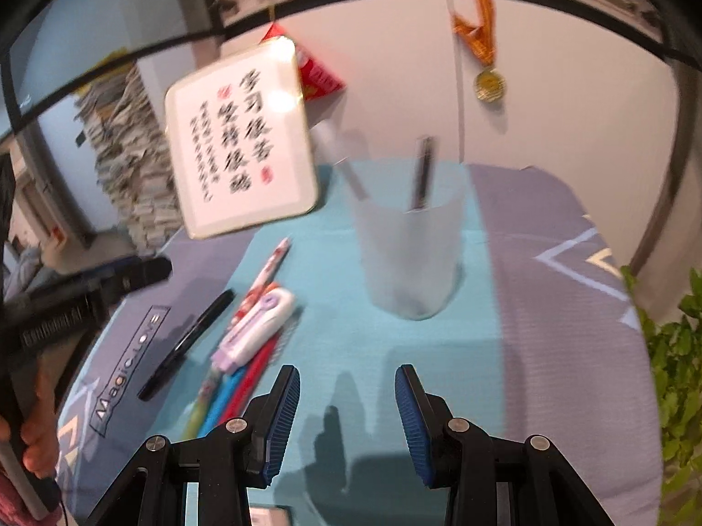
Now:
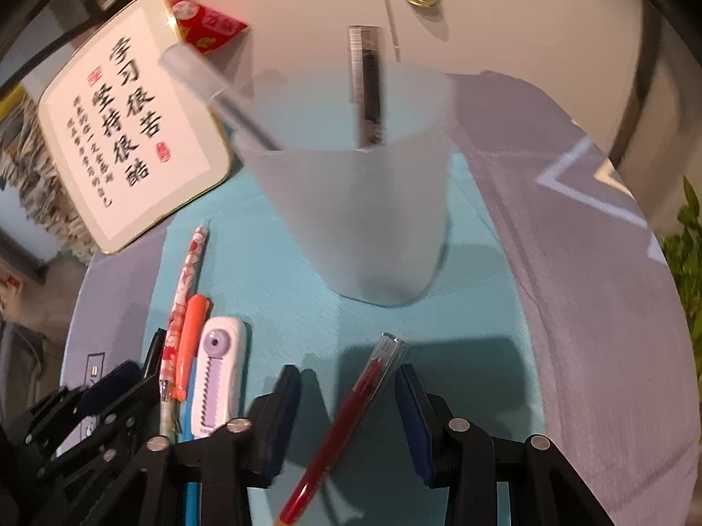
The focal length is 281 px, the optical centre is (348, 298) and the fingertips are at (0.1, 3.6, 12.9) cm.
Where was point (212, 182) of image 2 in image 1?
[297, 211]
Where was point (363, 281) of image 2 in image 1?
[395, 299]
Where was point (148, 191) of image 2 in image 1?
[245, 201]
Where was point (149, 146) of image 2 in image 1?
[257, 167]
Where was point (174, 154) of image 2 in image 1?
[274, 180]
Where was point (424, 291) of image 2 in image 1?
[434, 315]
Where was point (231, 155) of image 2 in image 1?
[318, 195]
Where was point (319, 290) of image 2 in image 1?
[363, 301]
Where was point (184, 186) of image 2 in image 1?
[275, 207]
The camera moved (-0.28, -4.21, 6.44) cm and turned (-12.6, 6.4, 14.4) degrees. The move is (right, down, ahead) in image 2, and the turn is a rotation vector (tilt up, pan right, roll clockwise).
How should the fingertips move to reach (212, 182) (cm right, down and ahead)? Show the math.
Same point in image 1: (297, 211)
Lens distortion: too large to triangulate
Estimated depth: about 21.7 cm
Right of the camera: about -12.3 cm
Down from the camera: about -10.5 cm
From the fingertips = (right, down, depth) - fingertips = (-12.3, -10.5, 21.7) - (0.1, 3.6, 12.9) = (-12.4, -14.1, 8.8) cm
Would closing now pinch that exact spot? no
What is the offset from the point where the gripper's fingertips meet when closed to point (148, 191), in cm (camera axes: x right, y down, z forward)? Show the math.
Same point in image 1: (245, 201)
Lens distortion: too large to triangulate
Estimated depth: about 20.5 cm
Right of the camera: about -19.2 cm
Down from the camera: about -10.3 cm
From the fingertips = (right, down, depth) - fingertips = (-19.2, -10.3, 20.5) - (0.1, 3.6, 12.9) = (-19.3, -13.9, 7.6) cm
Would closing now pinch that exact spot? no
